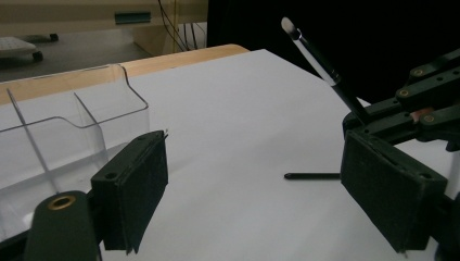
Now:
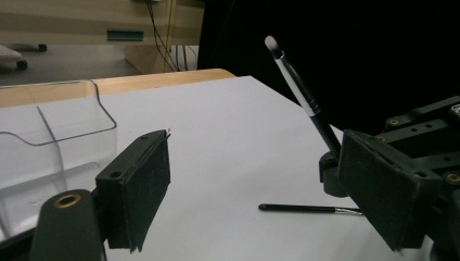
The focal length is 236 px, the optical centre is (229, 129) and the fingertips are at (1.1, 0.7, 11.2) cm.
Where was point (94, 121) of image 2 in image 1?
[127, 102]
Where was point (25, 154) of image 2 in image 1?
[74, 136]
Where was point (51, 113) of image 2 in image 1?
[87, 98]
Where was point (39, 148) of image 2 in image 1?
[85, 130]
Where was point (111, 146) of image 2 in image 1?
[144, 125]
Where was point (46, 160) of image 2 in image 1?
[91, 141]
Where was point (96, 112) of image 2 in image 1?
[127, 94]
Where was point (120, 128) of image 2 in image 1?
[151, 109]
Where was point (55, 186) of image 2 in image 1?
[97, 166]
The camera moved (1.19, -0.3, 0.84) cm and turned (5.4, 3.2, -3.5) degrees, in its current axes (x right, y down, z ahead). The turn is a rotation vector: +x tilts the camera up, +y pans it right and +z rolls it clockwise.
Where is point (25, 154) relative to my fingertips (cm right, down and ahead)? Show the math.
Same point in image 1: (74, 136)
Lens distortion: small
Without the rotation = (74, 136) rotated by (-5.4, -3.2, 3.5) degrees = (53, 149)
Parallax in x = 53 − 25 = 28 px
Pixels from centre = 53 − 229 = -176 px
Depth = (focal length × move right − pixels from centre × move ahead) ÷ parallax = (236 × 1.19 − (-176) × 0.84) ÷ 28 = (280.84 − (-147.84)) ÷ 28 = 428.68 ÷ 28 = 15.3 cm
Right of the camera ≈ -13.4 cm
Down from the camera ≈ 1.6 cm
From the fingertips = (right, down, depth) − fingertips = (-13.4, 1.6, 15.3) − (1.1, 0.7, 11.2) = (-14.5, 0.9, 4.1) cm
Would the fingertips close on that exact spot? no
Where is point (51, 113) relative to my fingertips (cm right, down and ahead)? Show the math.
Same point in image 1: (87, 98)
Lens distortion: small
Without the rotation = (87, 98) rotated by (-5.4, -3.2, 3.5) degrees = (71, 110)
Parallax in x = 71 − 51 = 20 px
Pixels from centre = 71 − 229 = -158 px
Depth = (focal length × move right − pixels from centre × move ahead) ÷ parallax = (236 × 1.19 − (-158) × 0.84) ÷ 20 = (280.84 − (-132.72)) ÷ 20 = 413.56 ÷ 20 = 20.7 cm
Right of the camera ≈ -15.8 cm
Down from the camera ≈ -1.4 cm
From the fingertips = (right, down, depth) − fingertips = (-15.8, -1.4, 20.7) − (1.1, 0.7, 11.2) = (-16.9, -2.1, 9.5) cm
Would the fingertips close on that exact spot? no
